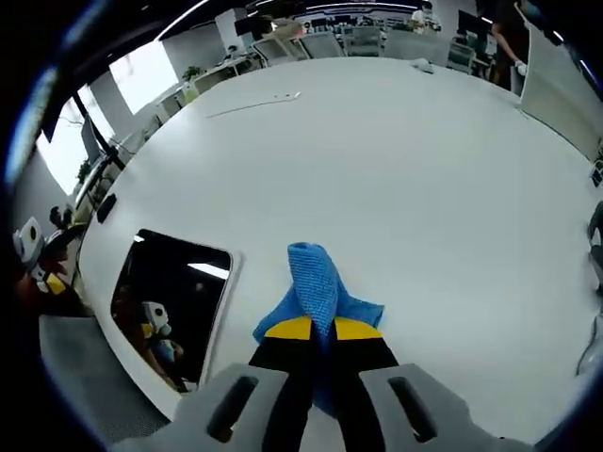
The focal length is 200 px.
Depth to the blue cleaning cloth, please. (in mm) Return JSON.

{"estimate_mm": 102}

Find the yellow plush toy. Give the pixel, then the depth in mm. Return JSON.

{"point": null, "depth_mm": null}

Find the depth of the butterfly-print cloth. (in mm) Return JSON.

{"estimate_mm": null}

